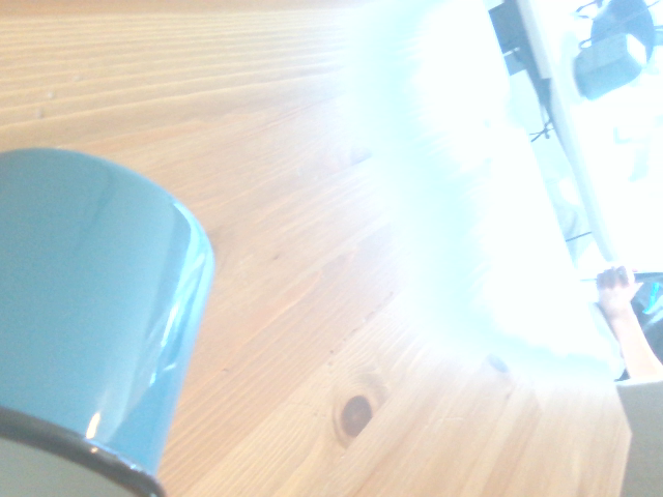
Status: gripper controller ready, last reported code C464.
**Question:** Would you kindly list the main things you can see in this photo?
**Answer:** I can see a blue mug, a wooden surface with knots, a bright patch of glare, and a person's hand and arm.

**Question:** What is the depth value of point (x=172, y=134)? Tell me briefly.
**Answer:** The depth of point (x=172, y=134) is 11.6 inches.

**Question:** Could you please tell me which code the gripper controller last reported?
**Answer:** C464

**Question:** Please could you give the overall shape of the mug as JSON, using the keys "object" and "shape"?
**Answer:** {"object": "mug", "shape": "cylindrical"}

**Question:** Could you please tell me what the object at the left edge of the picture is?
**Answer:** It is a blue enamel-style mug with a dark rim.

